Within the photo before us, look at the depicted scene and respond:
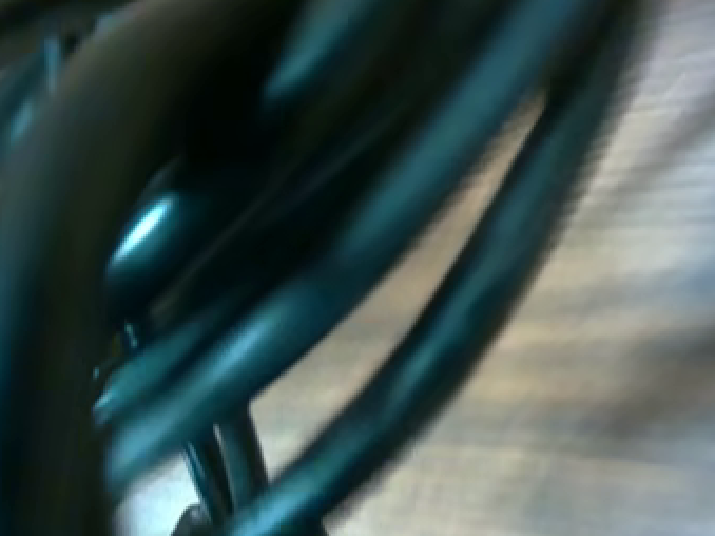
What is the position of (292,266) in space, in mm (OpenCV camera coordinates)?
(-8, 0, 78)

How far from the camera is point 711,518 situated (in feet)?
0.40

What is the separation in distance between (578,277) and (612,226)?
12mm

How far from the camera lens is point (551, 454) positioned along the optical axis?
143mm

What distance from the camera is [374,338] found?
178 millimetres

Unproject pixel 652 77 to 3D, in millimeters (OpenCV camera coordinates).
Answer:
(53, -34, 132)

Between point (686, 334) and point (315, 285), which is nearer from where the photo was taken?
point (315, 285)

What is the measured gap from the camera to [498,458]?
0.15m

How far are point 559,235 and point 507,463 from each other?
4.9 cm

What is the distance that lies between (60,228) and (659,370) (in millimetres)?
113

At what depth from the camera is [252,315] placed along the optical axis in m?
0.08

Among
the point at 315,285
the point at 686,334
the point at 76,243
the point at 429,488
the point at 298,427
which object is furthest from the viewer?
the point at 298,427

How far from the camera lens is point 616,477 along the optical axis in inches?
5.25

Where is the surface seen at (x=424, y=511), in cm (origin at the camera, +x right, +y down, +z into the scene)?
(1.6, 5.8, 16.4)

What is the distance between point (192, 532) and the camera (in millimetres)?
82

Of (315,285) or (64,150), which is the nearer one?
(64,150)

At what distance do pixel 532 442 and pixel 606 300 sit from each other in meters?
0.03

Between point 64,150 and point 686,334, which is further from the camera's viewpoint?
point 686,334

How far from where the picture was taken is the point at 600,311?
137 mm

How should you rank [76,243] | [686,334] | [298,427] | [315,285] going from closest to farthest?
[76,243] < [315,285] < [686,334] < [298,427]

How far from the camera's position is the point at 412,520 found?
6.56 inches

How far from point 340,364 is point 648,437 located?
8.1 centimetres
